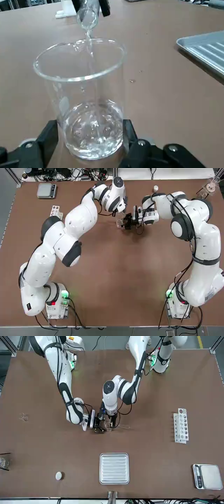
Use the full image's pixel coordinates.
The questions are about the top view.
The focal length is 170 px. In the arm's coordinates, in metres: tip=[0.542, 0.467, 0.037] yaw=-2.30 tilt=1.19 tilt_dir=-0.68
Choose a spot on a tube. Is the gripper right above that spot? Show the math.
Tube: pixel (88, 10)
Going straight down, the gripper lands at: (95, 141)
Error right in the image ≈ 0.006 m (measured parallel to the ground, though from here the point appears left of the landing spot)
Error up in the image ≈ 0.078 m
Image right, in the arm's axes = (cos(yaw), sin(yaw)) = (cos(-2.30), sin(-2.30)) = (-0.666, -0.746)
Image up, in the arm's axes = (-sin(yaw), cos(yaw)) = (0.746, -0.666)
Move = error right × image right + error up × image up = 0.006 × (-0.666, -0.746) + 0.078 × (0.746, -0.666) = (0.054, -0.056) m
New position = tip + move = (0.542, 0.467) + (0.054, -0.056) = (0.596, 0.411) m
Length of the move = √(0.054² + (-0.056)²) = 0.078 m
Lined up (within 0.02 m)? 0.078 ≥ 0.02, so no
